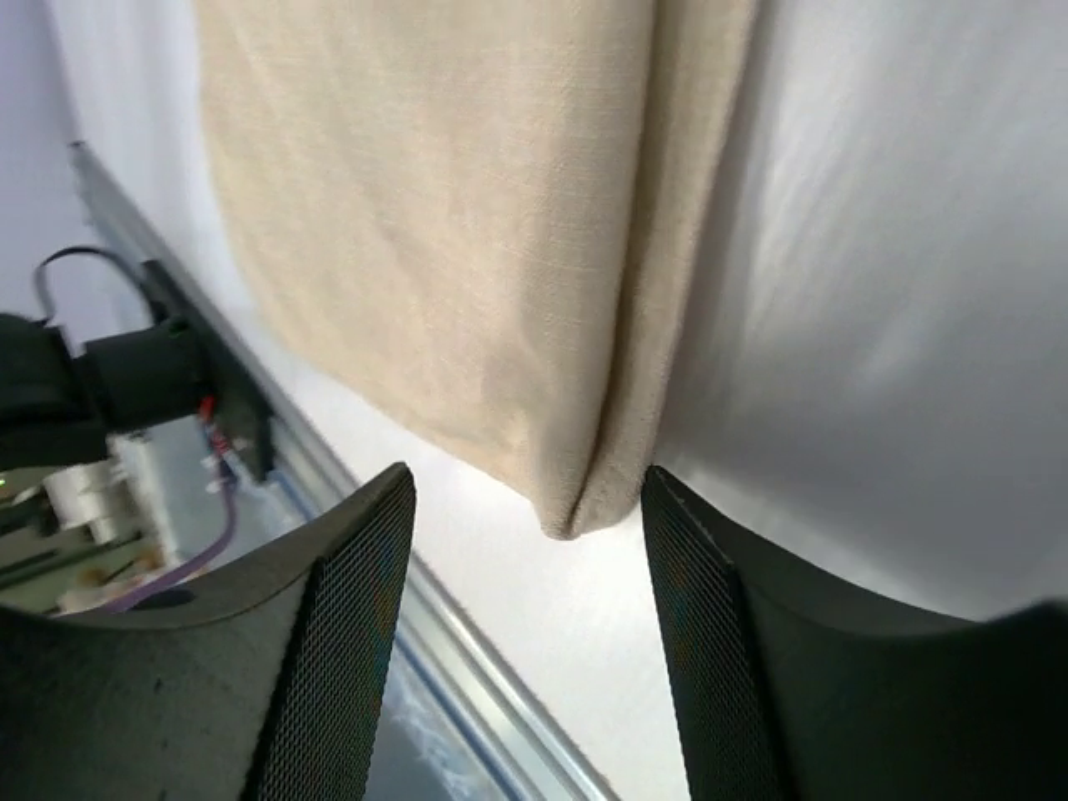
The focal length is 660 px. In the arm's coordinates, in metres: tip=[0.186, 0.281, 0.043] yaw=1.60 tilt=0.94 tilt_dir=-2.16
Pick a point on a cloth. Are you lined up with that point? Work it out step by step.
Cloth: pixel (461, 187)
Where the gripper would land, going straight down: (576, 456)
Error right in the image ≈ -0.049 m
Error up in the image ≈ 0.059 m
Image right, in the arm's axes = (cos(yaw), sin(yaw)) = (cos(1.60), sin(1.60)) = (-0.029, 1.000)
Image up, in the arm's axes = (-sin(yaw), cos(yaw)) = (-1.000, -0.029)
Move = error right × image right + error up × image up = -0.049 × (-0.029, 1.000) + 0.059 × (-1.000, -0.029) = (-0.058, -0.051) m
Target = tip + move = (0.186, 0.281) + (-0.058, -0.051) = (0.128, 0.230) m
Distance to move = √((-0.058)² + (-0.051)²) = 0.077 m
Lined up (within 0.02 m)? 0.077 ≥ 0.02, so no
